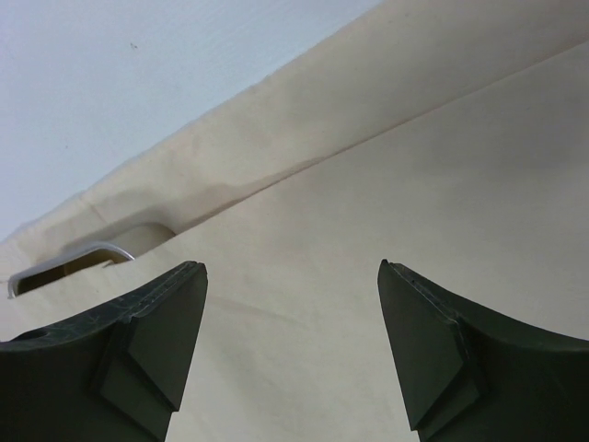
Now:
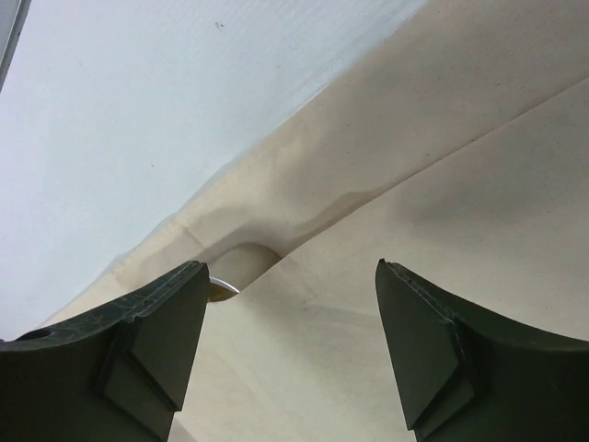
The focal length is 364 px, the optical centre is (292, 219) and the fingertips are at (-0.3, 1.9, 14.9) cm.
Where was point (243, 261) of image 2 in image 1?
[144, 237]
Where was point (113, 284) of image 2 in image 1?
[17, 251]
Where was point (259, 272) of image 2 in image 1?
[155, 244]
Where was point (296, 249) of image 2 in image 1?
[192, 227]
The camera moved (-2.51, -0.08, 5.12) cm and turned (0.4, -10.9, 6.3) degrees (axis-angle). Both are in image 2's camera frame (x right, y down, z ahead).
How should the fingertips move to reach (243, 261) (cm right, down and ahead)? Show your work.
In image 1: (144, 237)
Lens distortion: too large to triangulate
Estimated depth ≈ 20.7 cm
Right of the camera = (x - centre x) * depth / focal length = (243 - 292) * 20.7 / 364 = -2.8 cm
Down from the camera = (y - centre y) * depth / focal length = (261 - 219) * 20.7 / 364 = 2.4 cm
Offset = (right, down, depth) - fingertips = (-2.8, 2.4, 20.7) - (-0.3, 1.9, 14.9) = (-2.5, 0.5, 5.8) cm
Is that point where the fingertips would close? no
